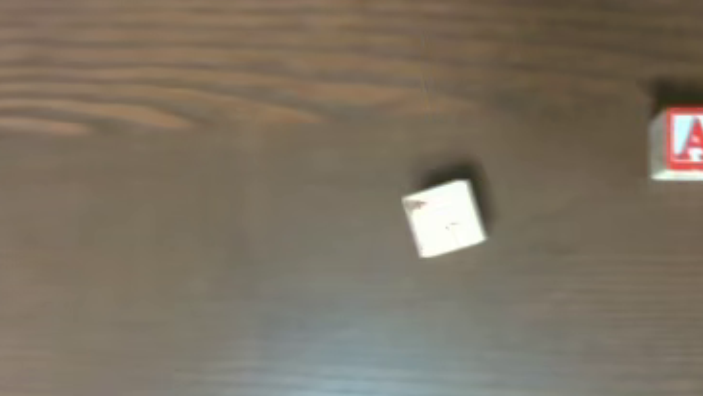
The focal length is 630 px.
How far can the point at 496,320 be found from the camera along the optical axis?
1.024ft

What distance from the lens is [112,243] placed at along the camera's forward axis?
0.363 metres

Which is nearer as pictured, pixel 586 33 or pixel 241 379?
pixel 586 33

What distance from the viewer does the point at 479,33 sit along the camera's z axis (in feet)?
1.079

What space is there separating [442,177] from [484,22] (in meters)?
0.086

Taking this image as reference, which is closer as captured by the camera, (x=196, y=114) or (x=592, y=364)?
(x=592, y=364)

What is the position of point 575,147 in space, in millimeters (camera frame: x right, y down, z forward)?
(115, -26, 312)

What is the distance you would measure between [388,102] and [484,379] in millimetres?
153

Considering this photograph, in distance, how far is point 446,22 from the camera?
333 mm

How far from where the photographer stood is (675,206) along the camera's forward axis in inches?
11.72

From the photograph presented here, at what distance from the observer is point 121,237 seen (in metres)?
0.362

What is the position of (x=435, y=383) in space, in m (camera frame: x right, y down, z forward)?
(0.043, 0.096, 0.316)

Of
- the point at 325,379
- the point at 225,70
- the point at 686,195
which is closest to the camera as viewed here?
the point at 686,195

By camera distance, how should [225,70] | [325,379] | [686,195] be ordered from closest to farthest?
[686,195] < [325,379] < [225,70]

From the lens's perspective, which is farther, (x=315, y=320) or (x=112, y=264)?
(x=112, y=264)

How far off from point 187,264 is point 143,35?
132 millimetres

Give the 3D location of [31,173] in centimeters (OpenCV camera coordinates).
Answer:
(-18.0, -1.3, 37.8)

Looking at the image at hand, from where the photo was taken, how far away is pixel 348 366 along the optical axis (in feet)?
1.072

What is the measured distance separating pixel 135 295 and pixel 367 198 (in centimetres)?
14.0

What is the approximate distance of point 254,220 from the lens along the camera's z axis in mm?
346

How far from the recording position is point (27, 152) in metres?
0.380

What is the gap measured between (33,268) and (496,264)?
0.259m

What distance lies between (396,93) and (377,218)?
0.067 m
